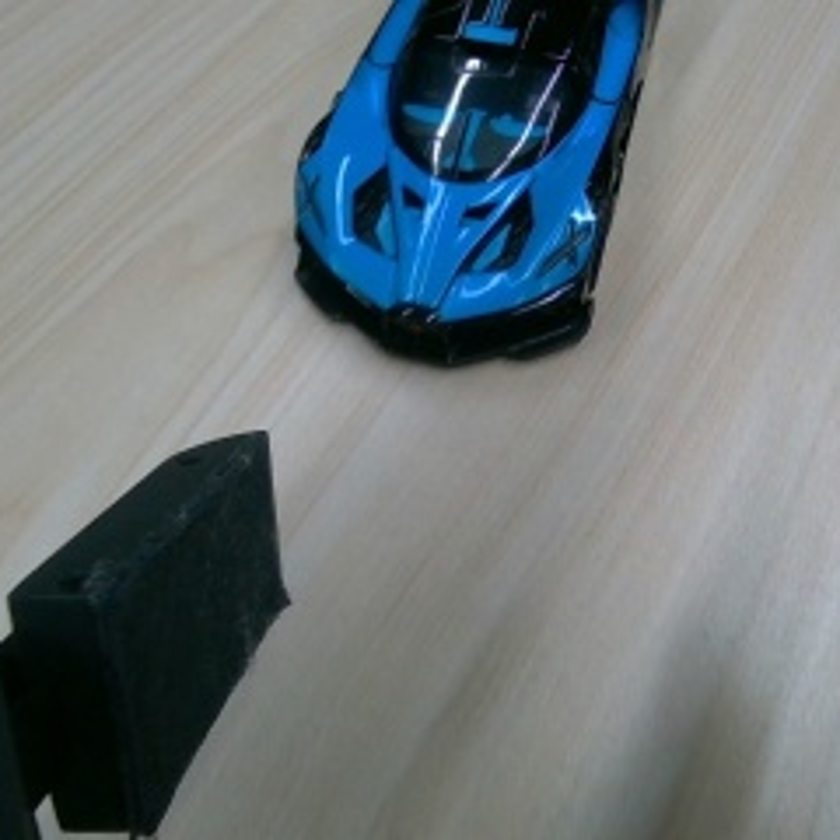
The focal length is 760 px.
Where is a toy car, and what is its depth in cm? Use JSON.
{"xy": [463, 159], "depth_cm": 15.9}
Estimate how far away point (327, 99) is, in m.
0.202
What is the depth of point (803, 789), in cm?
12.6
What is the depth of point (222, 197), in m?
0.186
